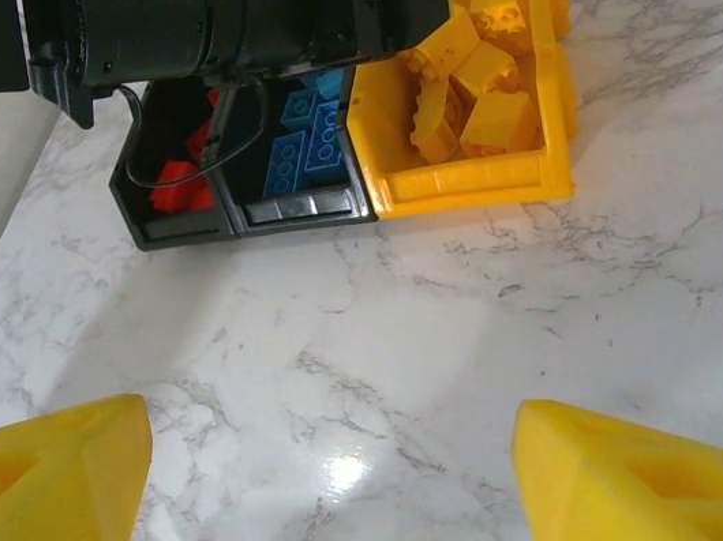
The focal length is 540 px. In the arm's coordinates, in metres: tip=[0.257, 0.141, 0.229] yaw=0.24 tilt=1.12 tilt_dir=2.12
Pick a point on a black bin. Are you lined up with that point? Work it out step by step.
Black bin: at (303, 210)
Where the gripper would land if lowered vertically: (581, 523)
Error right in the picture ≈ -0.131 m
Error up in the picture ≈ 0.196 m
Picture right, in the arm's axes = (cos(yaw), sin(yaw)) = (cos(0.24), sin(0.24)) = (0.971, 0.238)
Picture up, in the arm's axes = (-sin(yaw), cos(yaw)) = (-0.238, 0.971)
Move = error right × picture right + error up × picture up = -0.131 × (0.971, 0.238) + 0.196 × (-0.238, 0.971) = (-0.174, 0.159) m
New position = tip + move = (0.257, 0.141) + (-0.174, 0.159) = (0.083, 0.300) m
Length of the move = √((-0.174)² + 0.159²) = 0.236 m
Lined up (within 0.02 m)? 0.236 ≥ 0.02, so no
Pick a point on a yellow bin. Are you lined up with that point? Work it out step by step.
Yellow bin: at (479, 179)
Where the gripper would land if lowered vertically: (581, 523)
Error right in the picture ≈ -0.006 m
Error up in the picture ≈ 0.172 m
Picture right, in the arm's axes = (cos(yaw), sin(yaw)) = (cos(0.24), sin(0.24)) = (0.971, 0.238)
Picture up, in the arm's axes = (-sin(yaw), cos(yaw)) = (-0.238, 0.971)
Move = error right × picture right + error up × picture up = -0.006 × (0.971, 0.238) + 0.172 × (-0.238, 0.971) = (-0.047, 0.166) m
New position = tip + move = (0.257, 0.141) + (-0.047, 0.166) = (0.210, 0.307) m
Length of the move = √((-0.047)² + 0.166²) = 0.173 m
Lined up (within 0.02 m)? 0.173 ≥ 0.02, so no
